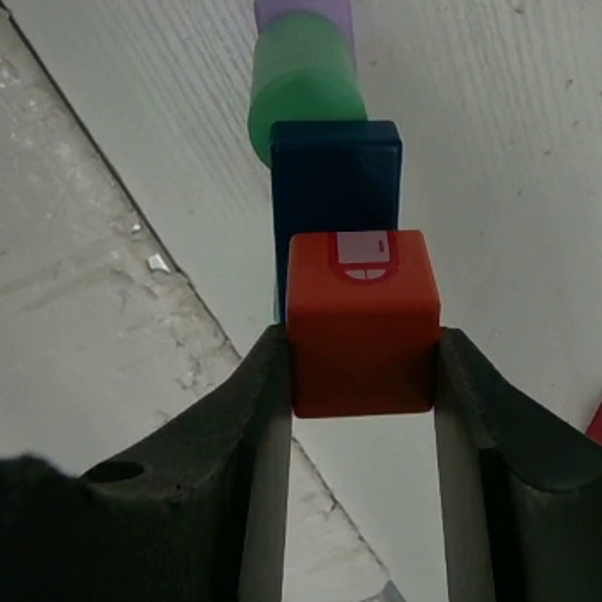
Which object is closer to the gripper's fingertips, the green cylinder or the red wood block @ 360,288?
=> red wood block
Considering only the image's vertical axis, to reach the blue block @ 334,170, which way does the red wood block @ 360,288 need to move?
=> up
